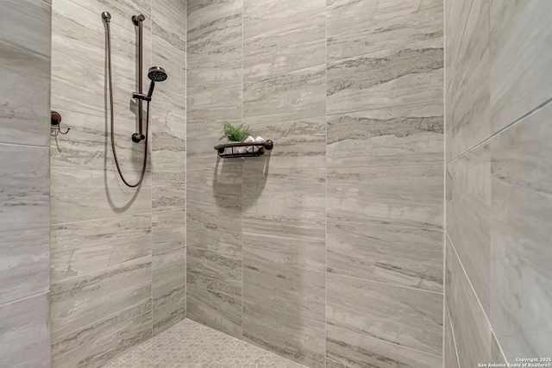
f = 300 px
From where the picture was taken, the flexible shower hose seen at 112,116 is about 1.85 m away.
